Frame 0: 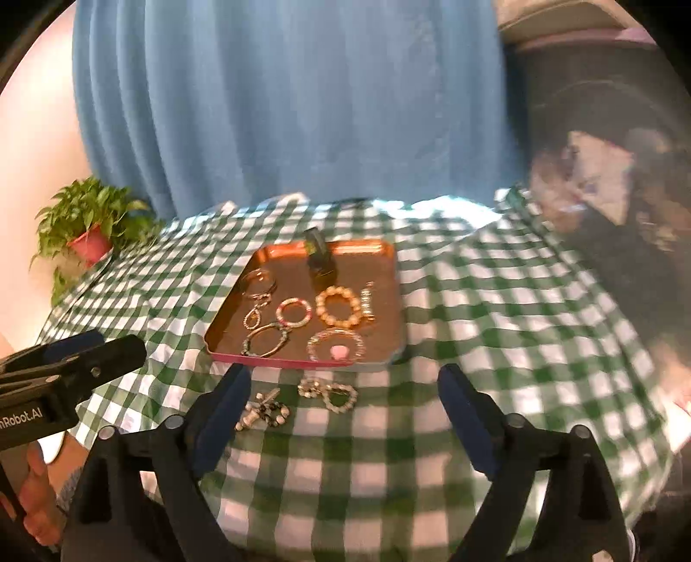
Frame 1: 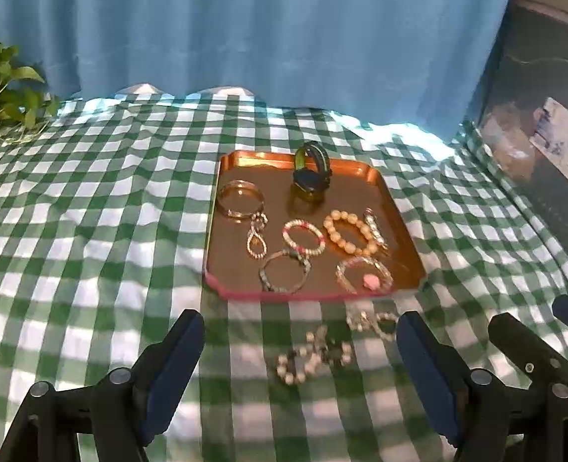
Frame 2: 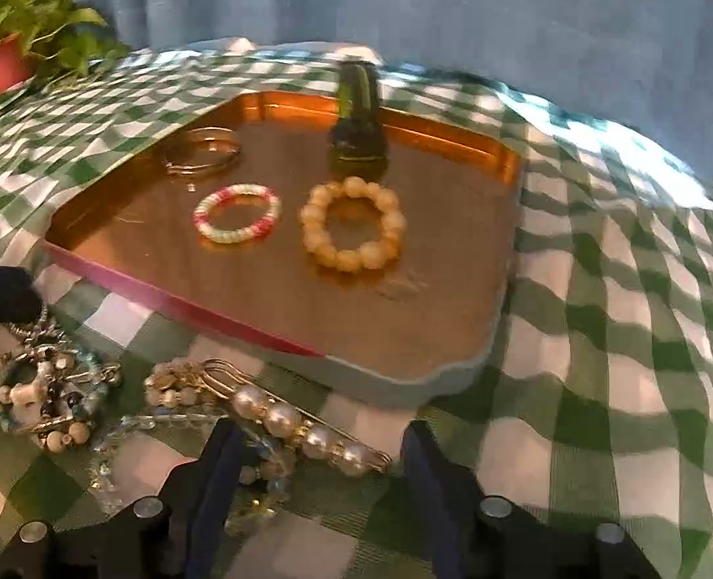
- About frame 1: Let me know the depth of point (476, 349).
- 10.6 inches
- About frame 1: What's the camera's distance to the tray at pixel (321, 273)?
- 13.2 inches
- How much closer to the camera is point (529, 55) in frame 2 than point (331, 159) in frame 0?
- 6.2 inches
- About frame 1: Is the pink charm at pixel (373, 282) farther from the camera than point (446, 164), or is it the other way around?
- point (446, 164)
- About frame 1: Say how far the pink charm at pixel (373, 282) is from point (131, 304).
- 10.1 inches
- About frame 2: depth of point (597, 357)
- 6.3 inches
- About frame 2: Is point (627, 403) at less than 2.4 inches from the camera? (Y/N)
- N
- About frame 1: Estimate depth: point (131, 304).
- 10.4 inches
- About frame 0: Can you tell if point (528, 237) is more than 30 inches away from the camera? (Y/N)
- N
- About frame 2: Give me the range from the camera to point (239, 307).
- 6.7 inches
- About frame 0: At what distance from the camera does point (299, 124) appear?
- 18.5 inches
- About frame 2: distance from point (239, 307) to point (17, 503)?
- 4.9 inches
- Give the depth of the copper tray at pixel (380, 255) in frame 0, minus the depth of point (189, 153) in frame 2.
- 6.5 inches
